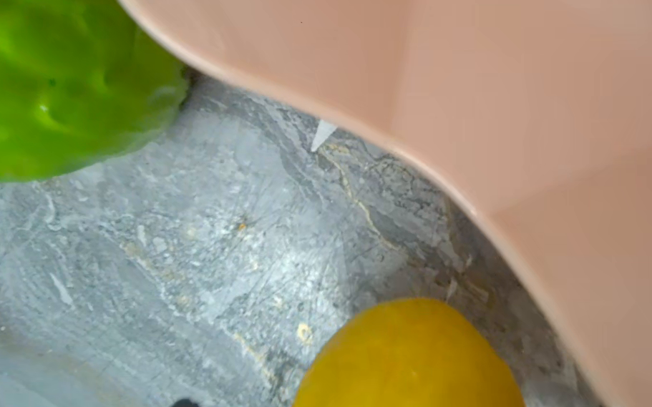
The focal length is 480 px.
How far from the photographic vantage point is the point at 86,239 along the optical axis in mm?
171

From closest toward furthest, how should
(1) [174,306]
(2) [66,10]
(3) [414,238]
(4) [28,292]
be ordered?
(2) [66,10]
(3) [414,238]
(1) [174,306]
(4) [28,292]

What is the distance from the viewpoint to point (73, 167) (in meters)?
0.12

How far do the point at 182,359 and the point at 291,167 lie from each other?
68mm

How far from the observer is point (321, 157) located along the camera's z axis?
0.13 meters

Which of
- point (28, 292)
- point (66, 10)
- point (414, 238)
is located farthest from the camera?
point (28, 292)

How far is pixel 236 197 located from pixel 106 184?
0.153 ft

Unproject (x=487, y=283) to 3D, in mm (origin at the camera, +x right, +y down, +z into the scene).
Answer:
(41, 19, 120)

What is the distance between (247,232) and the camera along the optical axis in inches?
5.76

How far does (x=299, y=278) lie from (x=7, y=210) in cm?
10.9

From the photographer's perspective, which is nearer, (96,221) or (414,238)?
(414,238)

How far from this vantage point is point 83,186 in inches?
6.64

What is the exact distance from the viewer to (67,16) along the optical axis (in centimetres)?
10.2

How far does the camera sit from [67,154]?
118 mm

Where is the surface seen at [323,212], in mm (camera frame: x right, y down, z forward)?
(0, 2, 136)

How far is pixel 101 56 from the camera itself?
0.358 ft

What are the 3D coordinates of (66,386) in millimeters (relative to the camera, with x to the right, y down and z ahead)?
(-84, 56, 183)

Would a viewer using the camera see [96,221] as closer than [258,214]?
No

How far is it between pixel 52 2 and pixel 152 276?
0.09 metres

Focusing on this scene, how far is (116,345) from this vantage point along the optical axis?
0.17 meters

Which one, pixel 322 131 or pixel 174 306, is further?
pixel 174 306

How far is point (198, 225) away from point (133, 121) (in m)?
0.04

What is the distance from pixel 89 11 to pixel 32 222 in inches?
3.87
